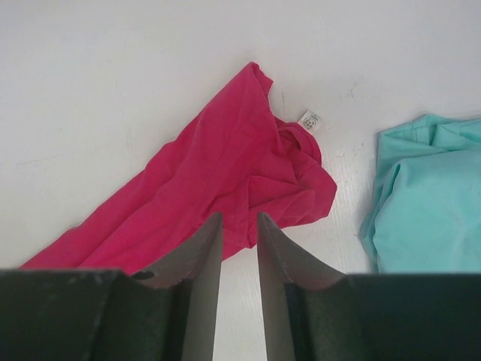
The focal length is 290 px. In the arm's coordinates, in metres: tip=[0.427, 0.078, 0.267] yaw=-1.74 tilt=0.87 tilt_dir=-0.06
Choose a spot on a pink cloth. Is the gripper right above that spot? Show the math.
Pink cloth: at (239, 163)
Spot straight below the gripper: (263, 194)
Gap right in the picture ≈ -0.031 m
Gap up in the picture ≈ 0.039 m
Picture right, in the arm's axes = (cos(yaw), sin(yaw)) = (cos(-1.74), sin(-1.74)) = (-0.168, -0.986)
Picture up, in the arm's axes = (-sin(yaw), cos(yaw)) = (0.986, -0.168)
Move = gap right * picture right + gap up * picture up = -0.031 * (-0.168, -0.986) + 0.039 * (0.986, -0.168) = (0.044, 0.024) m
New position = tip + move = (0.427, 0.078) + (0.044, 0.024) = (0.471, 0.102) m
Length of the move = sqrt(0.044^2 + 0.024^2) = 0.050 m
Lined up (within 0.02 m)? 0.050 >= 0.02, so no
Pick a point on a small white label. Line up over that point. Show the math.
Small white label: at (310, 122)
Spot straight below the gripper: (263, 194)
Gap right in the picture ≈ 0.058 m
Gap up in the picture ≈ 0.093 m
Picture right, in the arm's axes = (cos(yaw), sin(yaw)) = (cos(-1.74), sin(-1.74)) = (-0.168, -0.986)
Picture up, in the arm's axes = (-sin(yaw), cos(yaw)) = (0.986, -0.168)
Move = gap right * picture right + gap up * picture up = 0.058 * (-0.168, -0.986) + 0.093 * (0.986, -0.168) = (0.082, -0.073) m
New position = tip + move = (0.427, 0.078) + (0.082, -0.073) = (0.509, 0.005) m
Length of the move = sqrt(0.082^2 + (-0.073)^2) = 0.110 m
Lined up already (within 0.02 m)? 0.110 >= 0.02, so no
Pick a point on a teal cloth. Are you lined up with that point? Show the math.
Teal cloth: at (422, 229)
Spot straight below the gripper: (263, 194)
Gap right in the picture ≈ 0.181 m
Gap up in the picture ≈ -0.037 m
Picture right, in the arm's axes = (cos(yaw), sin(yaw)) = (cos(-1.74), sin(-1.74)) = (-0.168, -0.986)
Picture up, in the arm's axes = (-sin(yaw), cos(yaw)) = (0.986, -0.168)
Move = gap right * picture right + gap up * picture up = 0.181 * (-0.168, -0.986) + (-0.037) * (0.986, -0.168) = (-0.067, -0.172) m
New position = tip + move = (0.427, 0.078) + (-0.067, -0.172) = (0.360, -0.094) m
Length of the move = sqrt((-0.067)^2 + (-0.172)^2) = 0.185 m
Lined up (within 0.02 m)? 0.185 >= 0.02, so no
